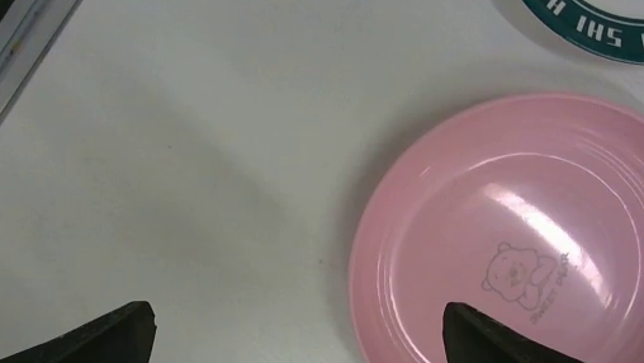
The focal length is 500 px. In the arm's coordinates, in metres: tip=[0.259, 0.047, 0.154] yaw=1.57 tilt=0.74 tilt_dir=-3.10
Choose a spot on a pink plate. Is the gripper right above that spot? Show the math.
Pink plate: pixel (549, 210)
Where the gripper would land: (321, 246)
Gap right in the picture ~ 0.130 m
Gap up in the picture ~ 0.021 m
Picture right, in the arm's axes = (cos(yaw), sin(yaw)) = (cos(1.57), sin(1.57)) = (0.001, 1.000)
Picture up, in the arm's axes = (-sin(yaw), cos(yaw)) = (-1.000, 0.001)
Move = gap right * picture right + gap up * picture up = 0.130 * (0.001, 1.000) + 0.021 * (-1.000, 0.001) = (-0.021, 0.130) m
New position = tip + move = (0.259, 0.047) + (-0.021, 0.130) = (0.238, 0.177) m
Distance to move = sqrt((-0.021)**2 + 0.130**2) = 0.132 m
Lined up (within 0.02 m)? 0.132 >= 0.02, so no
